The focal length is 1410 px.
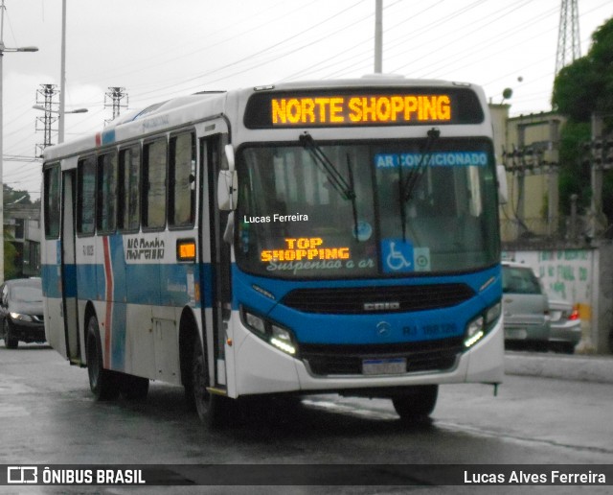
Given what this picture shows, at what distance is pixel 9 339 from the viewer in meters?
33.8

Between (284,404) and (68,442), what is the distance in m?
3.89

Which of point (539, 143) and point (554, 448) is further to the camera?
point (539, 143)

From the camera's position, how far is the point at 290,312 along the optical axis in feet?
38.9

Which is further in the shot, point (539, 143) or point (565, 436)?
point (539, 143)

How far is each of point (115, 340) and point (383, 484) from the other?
308 inches

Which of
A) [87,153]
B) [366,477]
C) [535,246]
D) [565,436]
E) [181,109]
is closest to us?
[366,477]

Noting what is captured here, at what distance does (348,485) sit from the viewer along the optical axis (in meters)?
9.36

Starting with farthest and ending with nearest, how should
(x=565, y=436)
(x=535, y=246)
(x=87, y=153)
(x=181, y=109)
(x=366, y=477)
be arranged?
1. (x=535, y=246)
2. (x=87, y=153)
3. (x=181, y=109)
4. (x=565, y=436)
5. (x=366, y=477)

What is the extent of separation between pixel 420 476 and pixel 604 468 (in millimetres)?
1286

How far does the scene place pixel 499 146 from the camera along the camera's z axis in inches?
2859

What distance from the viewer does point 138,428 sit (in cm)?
1381

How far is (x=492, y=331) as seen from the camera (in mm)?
12352

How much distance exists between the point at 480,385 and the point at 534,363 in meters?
1.96

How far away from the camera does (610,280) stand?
85.0 ft

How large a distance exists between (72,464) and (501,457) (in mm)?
3281

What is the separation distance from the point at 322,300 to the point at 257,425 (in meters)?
2.25

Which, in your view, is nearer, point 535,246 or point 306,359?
point 306,359

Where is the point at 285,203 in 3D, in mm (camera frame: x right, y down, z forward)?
(-174, -369, 11969)

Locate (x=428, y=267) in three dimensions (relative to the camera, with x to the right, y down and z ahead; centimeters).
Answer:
(105, 17, 1209)

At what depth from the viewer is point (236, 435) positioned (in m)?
12.8

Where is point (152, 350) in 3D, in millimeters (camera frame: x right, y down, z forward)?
(-1637, 1096, 15047)

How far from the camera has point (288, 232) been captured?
11930 mm
